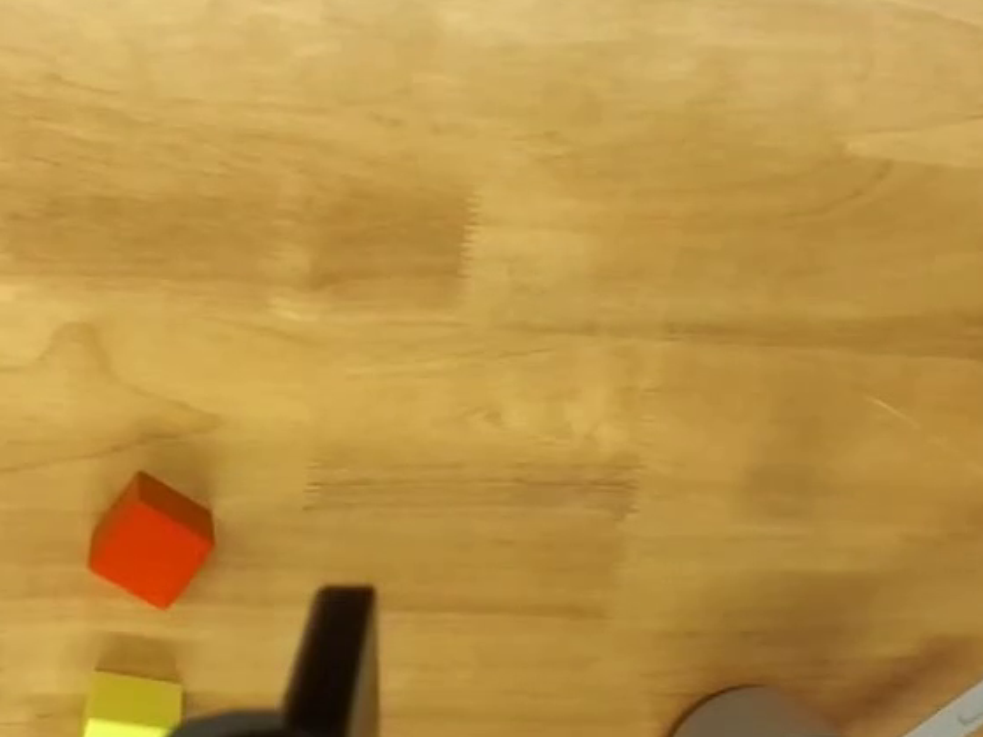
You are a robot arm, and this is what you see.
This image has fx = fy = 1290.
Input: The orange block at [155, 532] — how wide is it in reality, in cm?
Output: ~3.7 centimeters
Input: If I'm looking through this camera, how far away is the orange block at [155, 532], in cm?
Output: ~45.1 centimeters
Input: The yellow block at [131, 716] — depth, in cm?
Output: ~48.0 centimeters
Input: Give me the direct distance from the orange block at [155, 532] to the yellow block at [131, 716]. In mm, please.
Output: ~77 millimeters
